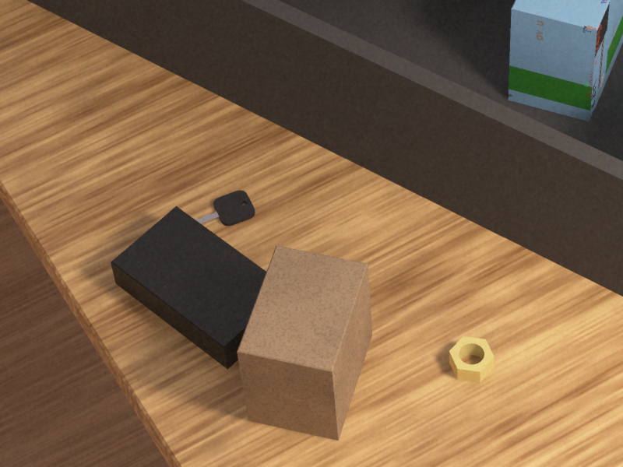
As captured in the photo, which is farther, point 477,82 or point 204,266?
point 477,82

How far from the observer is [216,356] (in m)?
1.29

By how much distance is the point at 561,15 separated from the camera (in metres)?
1.33

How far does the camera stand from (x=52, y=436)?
2.23m

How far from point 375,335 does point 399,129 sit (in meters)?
0.14

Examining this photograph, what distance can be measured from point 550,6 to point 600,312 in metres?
0.21

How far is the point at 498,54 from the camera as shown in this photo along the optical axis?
144.0 centimetres

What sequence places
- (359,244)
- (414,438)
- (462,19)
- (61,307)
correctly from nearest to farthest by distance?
1. (414,438)
2. (359,244)
3. (462,19)
4. (61,307)

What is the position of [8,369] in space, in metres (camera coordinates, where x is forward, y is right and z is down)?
(2.287, -0.356, 0.160)

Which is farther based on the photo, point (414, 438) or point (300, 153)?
point (300, 153)

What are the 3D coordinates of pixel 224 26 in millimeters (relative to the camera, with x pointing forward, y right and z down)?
(1364, -61, -145)

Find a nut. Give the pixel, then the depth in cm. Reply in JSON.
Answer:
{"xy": [475, 349], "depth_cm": 128.1}

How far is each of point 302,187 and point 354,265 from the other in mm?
159

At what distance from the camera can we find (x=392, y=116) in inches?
51.90

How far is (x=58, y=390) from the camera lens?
7.433 feet

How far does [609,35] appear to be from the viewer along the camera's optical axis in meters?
1.37

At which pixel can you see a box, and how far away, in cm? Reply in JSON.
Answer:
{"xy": [306, 342], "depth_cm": 120.0}

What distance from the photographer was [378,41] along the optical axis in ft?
4.77

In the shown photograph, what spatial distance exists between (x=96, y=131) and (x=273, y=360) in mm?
303
